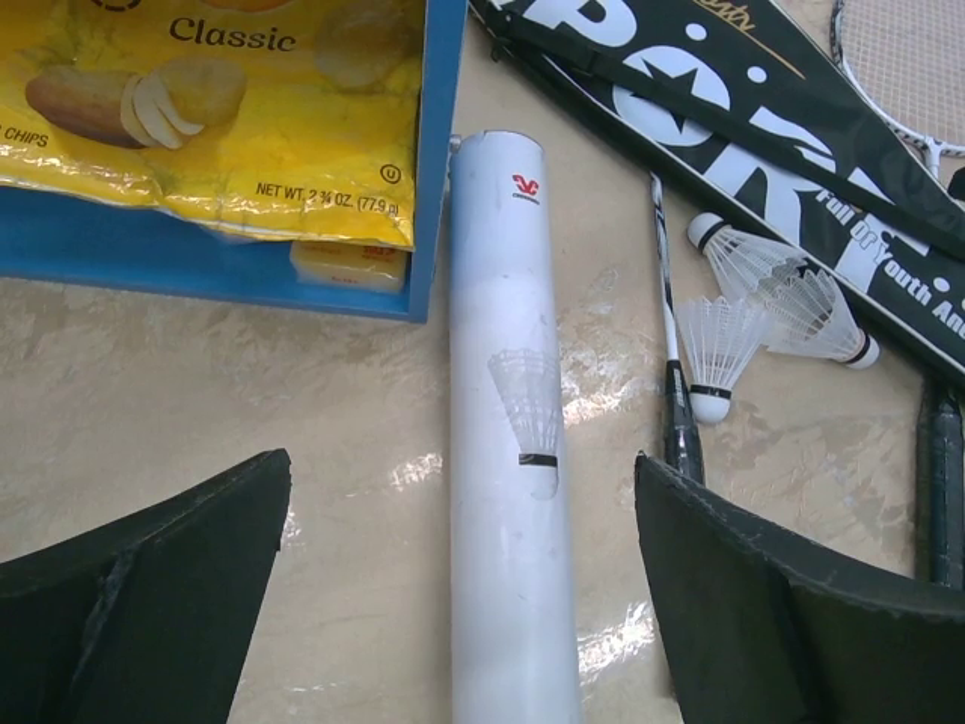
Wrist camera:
Which lies at a greater distance from the gripper's fingertips, the racket handle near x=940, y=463 or the white tube? The racket handle.
Looking at this photo, which direction (right or left) should the gripper shift to avoid the white shuttlecock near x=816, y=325? Left.
with the racket handle as reference, is the white shuttlecock up or down in the image Up.
Would the gripper's fingertips be past the white shuttlecock after a 99 millimeters push forward? Answer yes or no. No.
